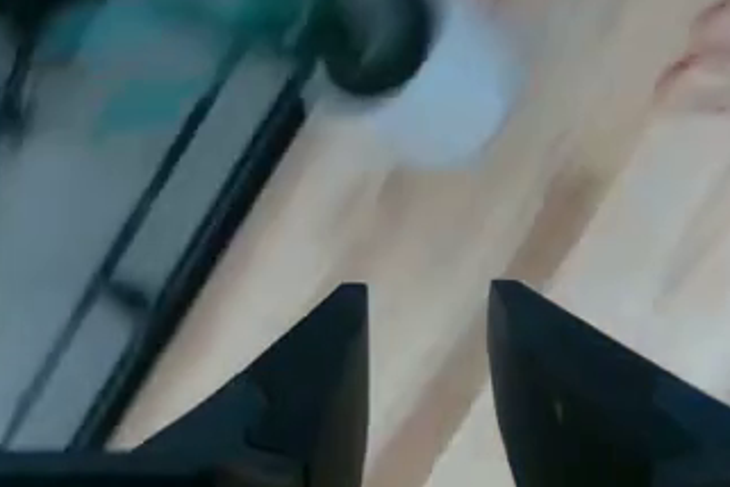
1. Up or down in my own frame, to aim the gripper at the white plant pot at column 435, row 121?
down
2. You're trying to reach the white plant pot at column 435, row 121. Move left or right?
right
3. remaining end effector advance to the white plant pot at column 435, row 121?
30.8 centimetres
